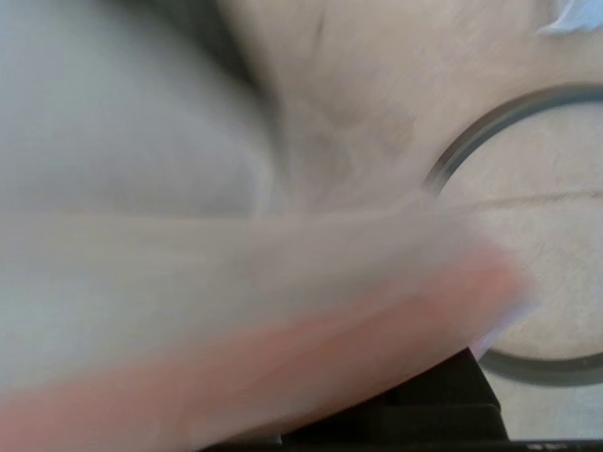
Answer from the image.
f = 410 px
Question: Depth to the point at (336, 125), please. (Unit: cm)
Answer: 30.4 centimetres

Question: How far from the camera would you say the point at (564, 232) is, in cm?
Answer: 30.3 centimetres

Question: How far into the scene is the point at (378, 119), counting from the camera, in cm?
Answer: 29.7 centimetres

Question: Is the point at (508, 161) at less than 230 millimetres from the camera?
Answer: no

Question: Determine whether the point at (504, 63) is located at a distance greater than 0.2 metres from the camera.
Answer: yes

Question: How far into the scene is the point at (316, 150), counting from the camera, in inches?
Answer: 12.2 inches

